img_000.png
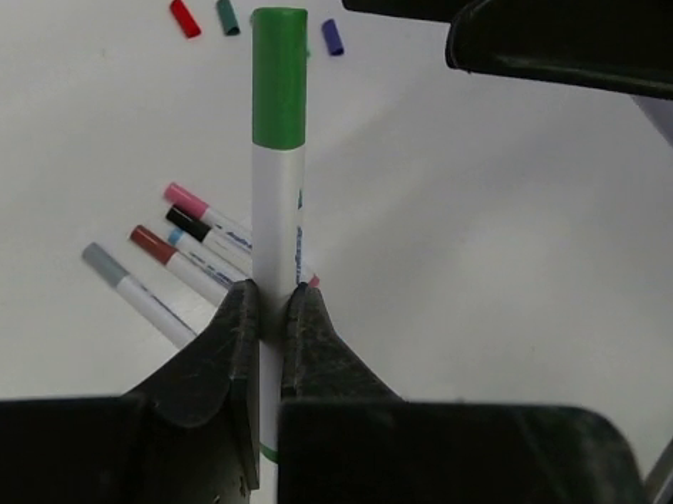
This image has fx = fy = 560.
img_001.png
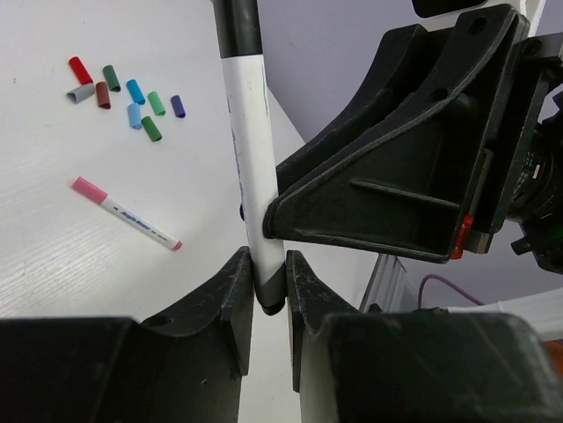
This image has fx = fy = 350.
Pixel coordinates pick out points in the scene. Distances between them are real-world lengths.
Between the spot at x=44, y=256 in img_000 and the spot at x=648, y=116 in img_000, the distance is 603 mm.
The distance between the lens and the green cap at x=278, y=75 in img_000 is 122 mm.
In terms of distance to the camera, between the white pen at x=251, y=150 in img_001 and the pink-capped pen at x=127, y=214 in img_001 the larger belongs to the pink-capped pen.
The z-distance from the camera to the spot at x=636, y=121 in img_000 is 594 mm.
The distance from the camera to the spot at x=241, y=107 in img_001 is 107 mm.
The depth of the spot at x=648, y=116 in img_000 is 611 mm.
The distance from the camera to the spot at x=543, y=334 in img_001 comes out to 399 mm.
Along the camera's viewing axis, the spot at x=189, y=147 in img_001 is 465 mm out.
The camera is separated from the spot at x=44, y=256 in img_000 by 332 mm.
